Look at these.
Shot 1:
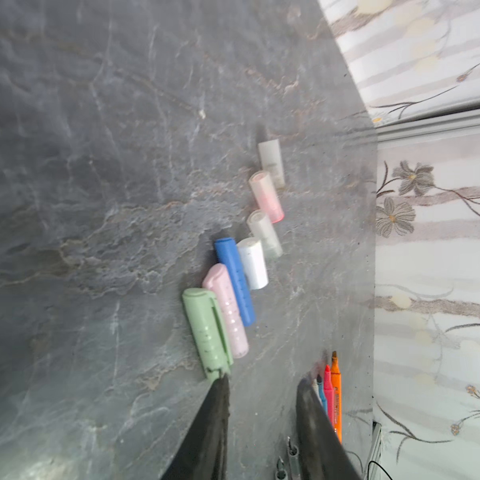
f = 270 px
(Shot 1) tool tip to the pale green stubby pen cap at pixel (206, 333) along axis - 43 millimeters
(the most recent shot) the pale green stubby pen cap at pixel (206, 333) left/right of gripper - left
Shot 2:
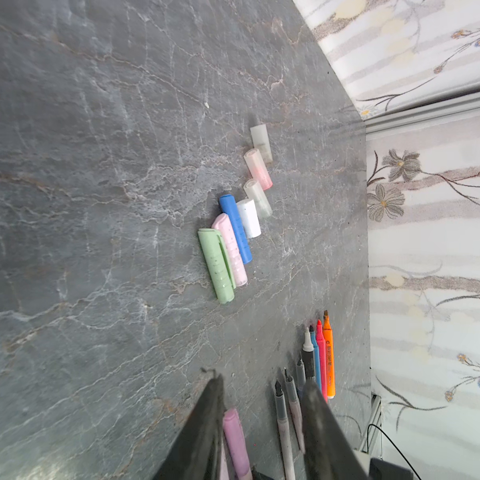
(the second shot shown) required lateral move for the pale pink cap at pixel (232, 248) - left
